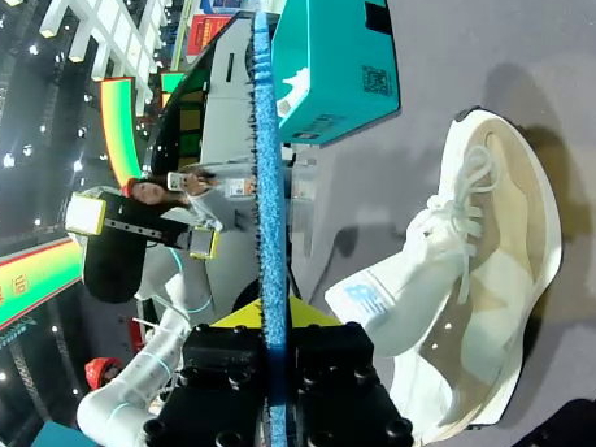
### Judge whether point (287, 26) lies more than 1.3 m away from the camera.
a) No
b) Yes
a

### Judge whether point (105, 56) lies more than 2 m away from the camera.
a) Yes
b) No
a

### Judge whether point (142, 78) lies more than 10 m away from the camera.
a) Yes
b) No
b

### Judge whether point (153, 29) lies more than 10 m away from the camera.
a) Yes
b) No
b

### Judge whether point (205, 38) lies more than 11 m away from the camera.
a) Yes
b) No
b

### Judge whether point (235, 40) lies more than 6 m away from the camera.
a) No
b) Yes
a

